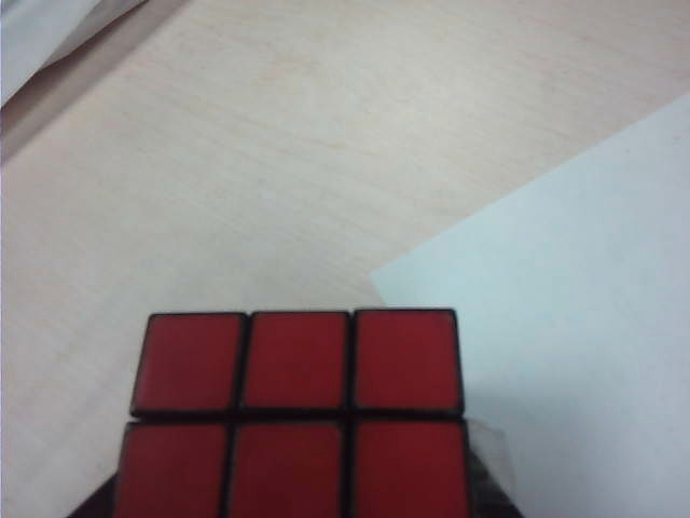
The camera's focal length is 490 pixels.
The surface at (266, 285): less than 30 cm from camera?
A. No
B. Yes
B. Yes
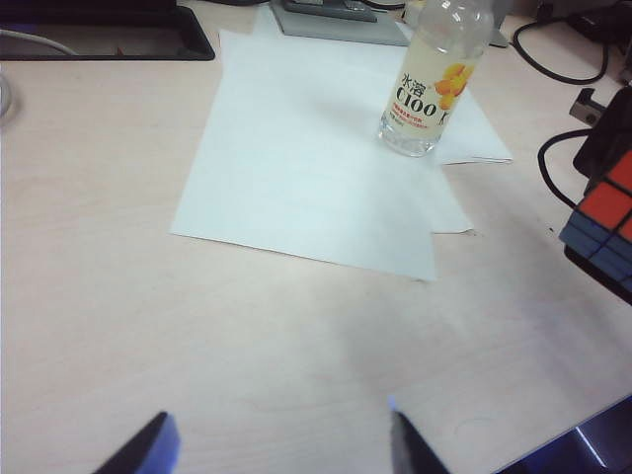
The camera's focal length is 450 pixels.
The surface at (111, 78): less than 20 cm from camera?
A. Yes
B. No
B. No
